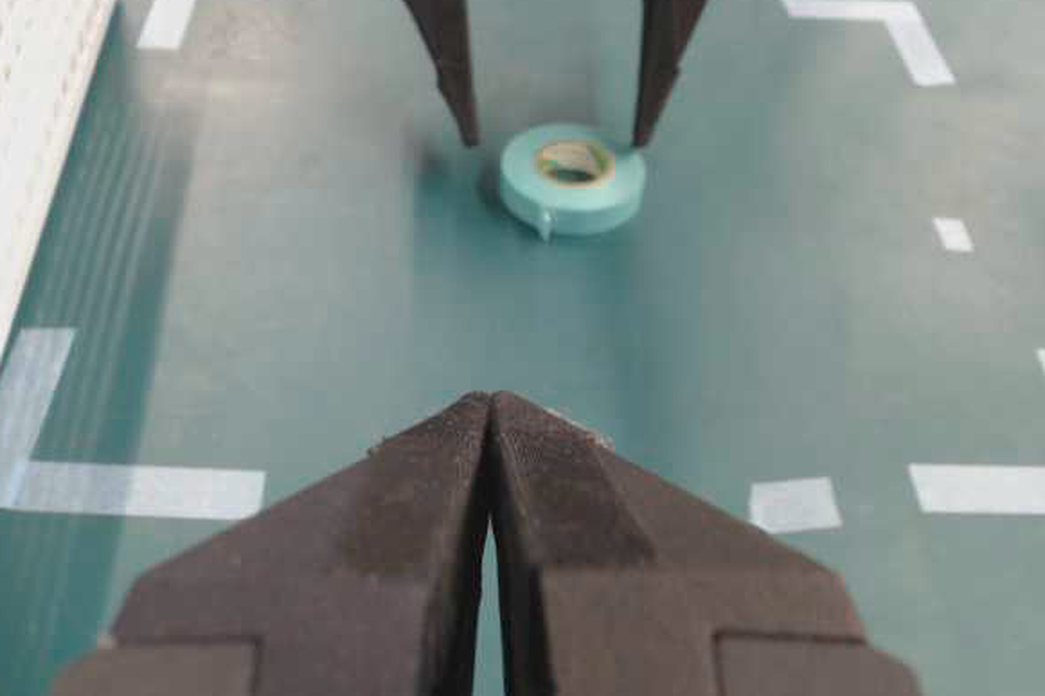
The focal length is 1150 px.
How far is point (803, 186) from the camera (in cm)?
43.0
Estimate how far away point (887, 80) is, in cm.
48.3
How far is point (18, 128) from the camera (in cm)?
35.7
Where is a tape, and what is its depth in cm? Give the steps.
Position in the image: (569, 184)
Endpoints: (502, 181), (644, 181)
Apparent size = 644 - 502 = 142 px
True size: about 5.2 cm
Distance from the camera = focal length * true size / apparent size = 1150 * 5.2 / 142 = 42.1 cm
